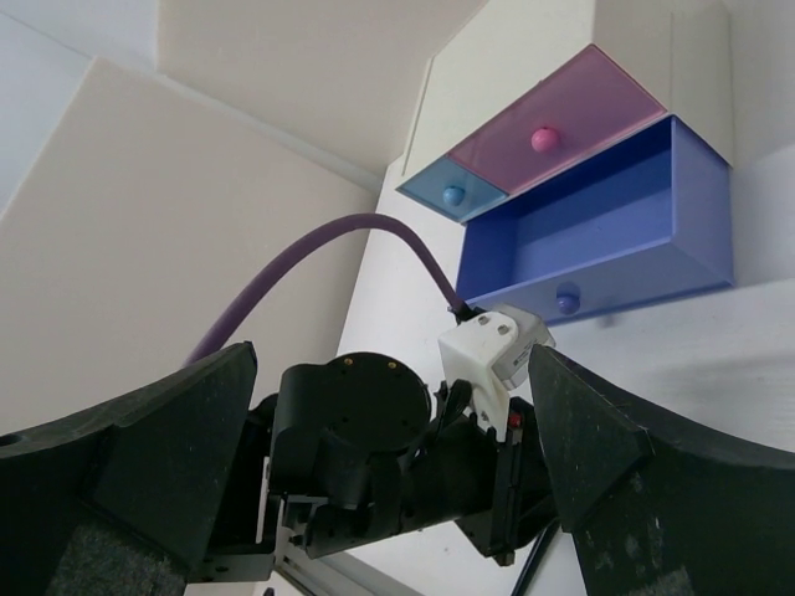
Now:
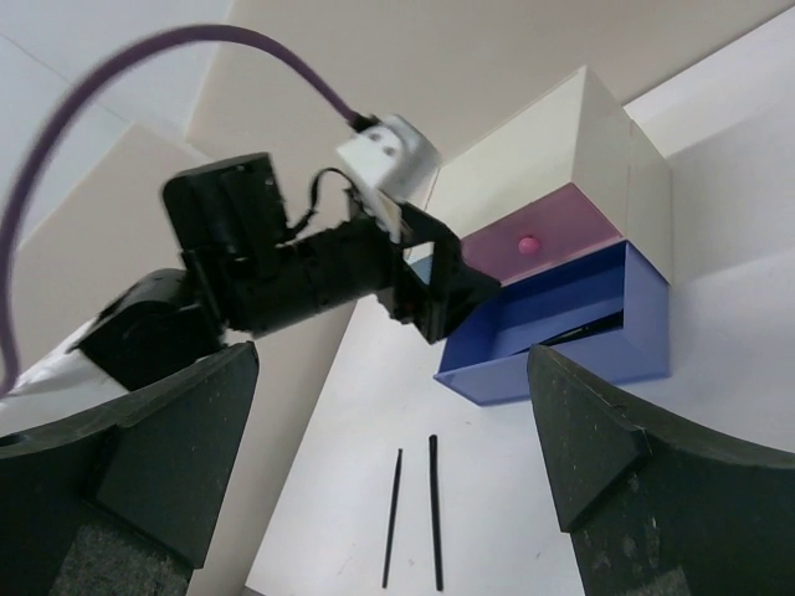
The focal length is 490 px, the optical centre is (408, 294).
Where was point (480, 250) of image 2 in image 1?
[485, 155]
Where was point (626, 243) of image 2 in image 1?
[672, 120]
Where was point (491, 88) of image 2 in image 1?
out of view
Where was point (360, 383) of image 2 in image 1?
[381, 315]
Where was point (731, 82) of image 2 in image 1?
out of view
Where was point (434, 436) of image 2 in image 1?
hidden
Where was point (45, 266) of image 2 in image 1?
[33, 231]
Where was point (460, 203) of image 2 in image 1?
[457, 96]
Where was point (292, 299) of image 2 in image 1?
moved
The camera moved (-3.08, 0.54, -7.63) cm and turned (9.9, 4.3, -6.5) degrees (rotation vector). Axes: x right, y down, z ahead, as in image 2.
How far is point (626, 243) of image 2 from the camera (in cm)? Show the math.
In image 1: (672, 120)
Lens distortion: small
Without the rotation = (672, 120) rotated by (-9.9, -4.3, 6.5) degrees = (629, 241)
Parallax in x = 629 − 626 = 3 px, too small to triangulate
Depth by eye ≈ 42.0 cm
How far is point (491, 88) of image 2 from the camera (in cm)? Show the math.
In image 1: out of view, so can't triangulate
Depth by eye ≈ 71.1 cm
